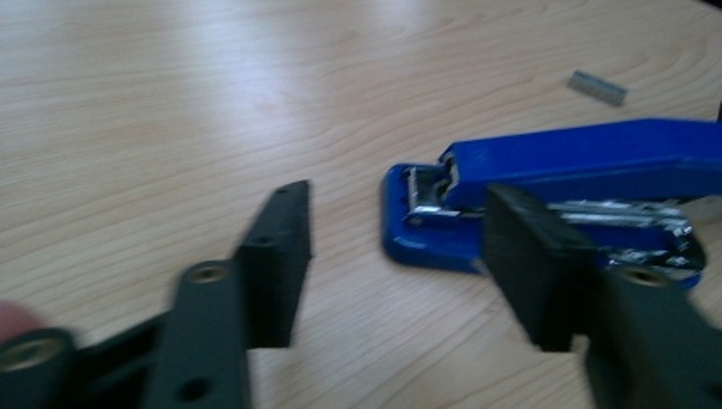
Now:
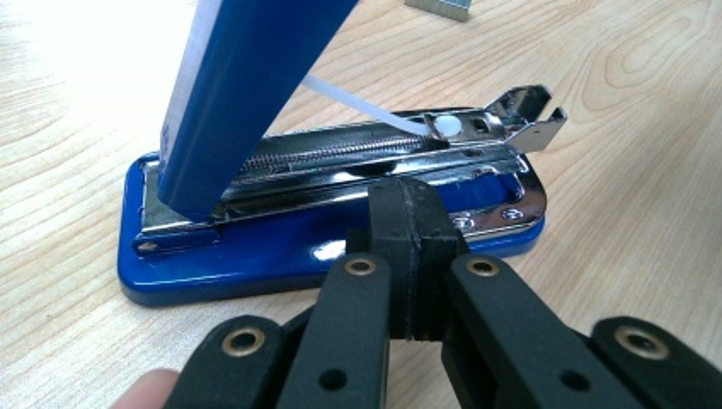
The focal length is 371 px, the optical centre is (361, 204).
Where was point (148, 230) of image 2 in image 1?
[421, 210]
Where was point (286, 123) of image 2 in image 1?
hidden
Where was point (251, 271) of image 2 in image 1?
[475, 253]
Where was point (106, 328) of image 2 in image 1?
[371, 268]
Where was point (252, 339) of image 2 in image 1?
on the gripper
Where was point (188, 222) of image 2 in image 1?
[441, 210]
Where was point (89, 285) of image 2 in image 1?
[358, 239]
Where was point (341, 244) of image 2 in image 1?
hidden
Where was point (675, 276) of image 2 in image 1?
out of view
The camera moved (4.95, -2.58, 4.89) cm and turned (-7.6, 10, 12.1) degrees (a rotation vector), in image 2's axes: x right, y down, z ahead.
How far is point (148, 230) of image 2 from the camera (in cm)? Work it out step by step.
In image 1: (421, 210)
Lens distortion: small
With the camera's turn undone = (421, 210) rotated by (7.6, -10, -12.1) degrees = (351, 155)
Shift in x = 351 - 148 = 203 px
Pixels from centre = 351 - 361 = -10 px
Depth = (focal length * move right - pixels from centre * move ahead) / shift = (371 * 4.95 - (-10) * 4.89) / 203 = (1836.45 - (-48.9)) / 203 = 1885.35 / 203 = 9.3 cm
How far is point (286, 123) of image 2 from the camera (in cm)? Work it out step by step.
In image 1: hidden, so can't triangulate
Estimated depth: about 14.7 cm
